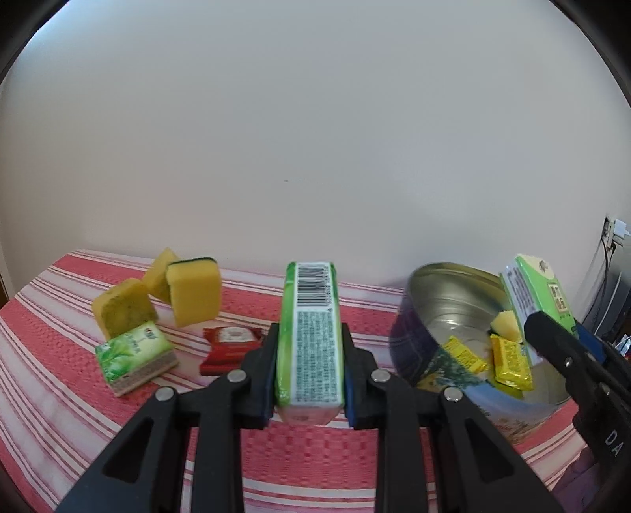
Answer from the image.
**what depth is point 133,379 at
Use centimeters.**
14.3 cm

**Range to point 468,217? Use centimeters.**
31.0 cm

**Guess how far point 185,403 is from the lens. Use centimeters.**
6.8 cm

